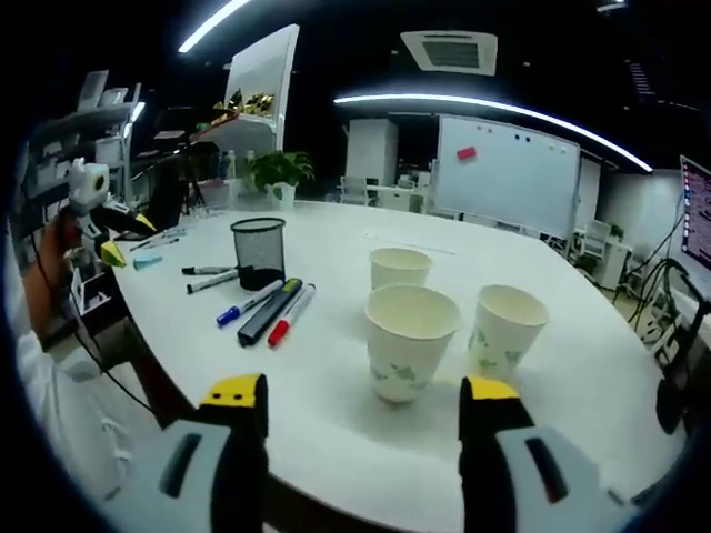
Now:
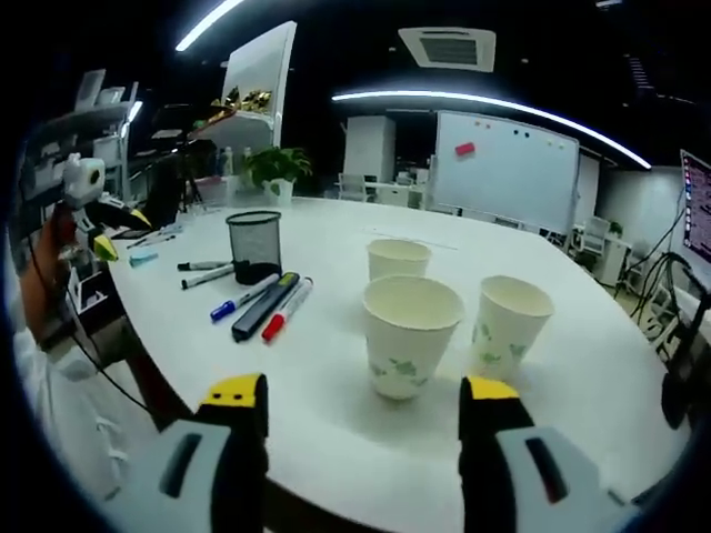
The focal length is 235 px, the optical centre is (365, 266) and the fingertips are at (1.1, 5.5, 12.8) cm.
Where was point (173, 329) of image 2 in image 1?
[179, 333]
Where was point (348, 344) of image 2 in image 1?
[350, 349]
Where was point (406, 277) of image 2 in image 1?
[407, 286]
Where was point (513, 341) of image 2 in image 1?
[509, 348]
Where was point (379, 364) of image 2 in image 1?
[380, 369]
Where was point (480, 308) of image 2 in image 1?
[477, 316]
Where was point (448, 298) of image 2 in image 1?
[446, 307]
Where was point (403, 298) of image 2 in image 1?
[404, 307]
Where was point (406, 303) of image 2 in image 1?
[406, 311]
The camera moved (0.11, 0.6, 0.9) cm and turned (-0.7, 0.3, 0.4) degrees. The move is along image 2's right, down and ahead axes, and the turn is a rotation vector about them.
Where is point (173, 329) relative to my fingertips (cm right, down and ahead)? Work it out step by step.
Match in image 1: (179, 333)
Lens distortion: too large to triangulate
Estimated depth ≈ 20.3 cm
Right of the camera ≈ -22.9 cm
Down from the camera ≈ 7.5 cm
Offset = (right, down, depth) - fingertips = (-22.9, 7.5, 20.3) - (1.1, 5.5, 12.8) = (-24.0, 2.0, 7.5) cm
Between the fingers? no
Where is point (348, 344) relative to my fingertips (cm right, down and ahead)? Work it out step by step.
Match in image 1: (350, 349)
Lens distortion: small
Corrected for the turn = (350, 349) rotated by (0.7, -0.3, -0.4) degrees = (349, 346)
Disparity in y = 346 - 344 = 2 px, too small to triangulate
Estimated depth ≈ 22.7 cm
Right of the camera ≈ -1.7 cm
Down from the camera ≈ 7.9 cm
Offset = (right, down, depth) - fingertips = (-1.7, 7.9, 22.7) - (1.1, 5.5, 12.8) = (-2.8, 2.4, 9.9) cm
Between the fingers? no
